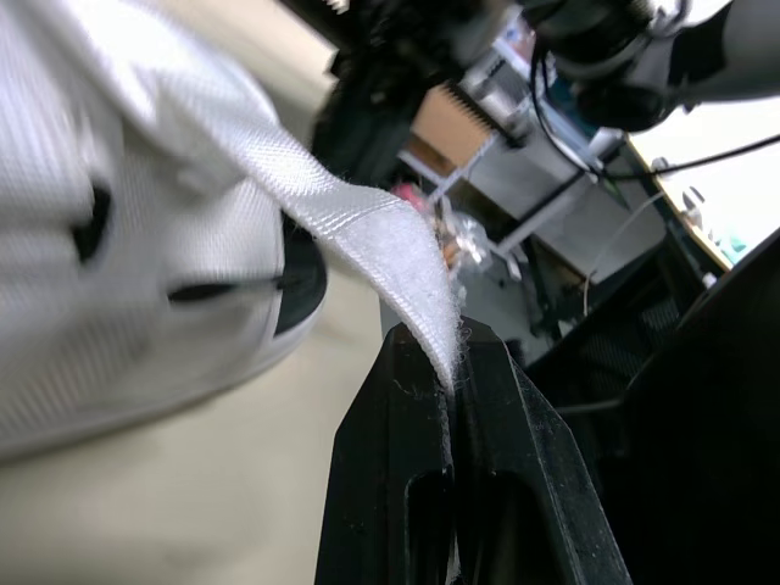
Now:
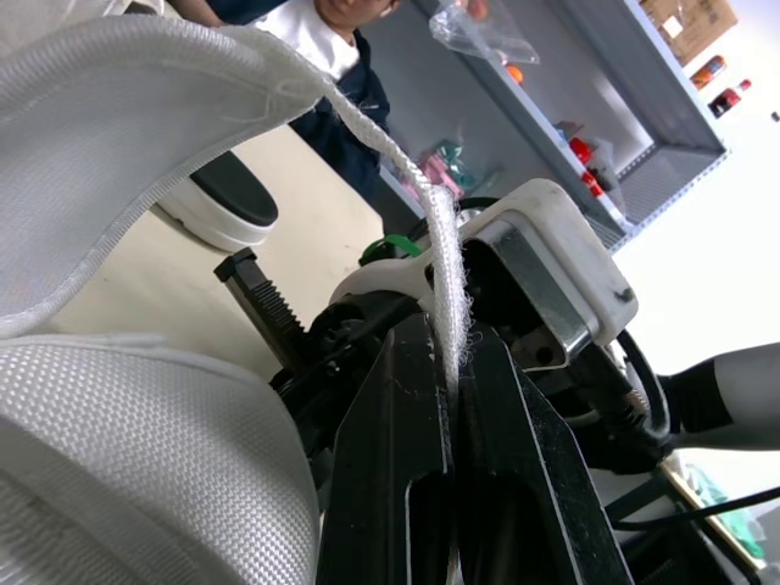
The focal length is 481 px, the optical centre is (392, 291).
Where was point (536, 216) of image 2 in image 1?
out of view
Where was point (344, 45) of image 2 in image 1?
out of view
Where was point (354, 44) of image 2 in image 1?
out of view
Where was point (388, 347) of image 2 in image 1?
on the gripper
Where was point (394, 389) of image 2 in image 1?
on the gripper
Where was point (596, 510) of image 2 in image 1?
on the gripper
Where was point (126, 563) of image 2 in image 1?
out of view
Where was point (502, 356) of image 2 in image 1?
on the gripper
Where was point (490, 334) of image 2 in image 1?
on the gripper
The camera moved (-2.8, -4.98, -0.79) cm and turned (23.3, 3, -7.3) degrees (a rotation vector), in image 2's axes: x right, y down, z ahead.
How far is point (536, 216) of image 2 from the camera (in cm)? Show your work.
In image 1: out of view, so can't triangulate
Depth by eye ≈ 11.9 cm
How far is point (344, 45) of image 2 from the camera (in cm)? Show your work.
In image 1: out of view, so can't triangulate
Depth by eye ≈ 106.3 cm
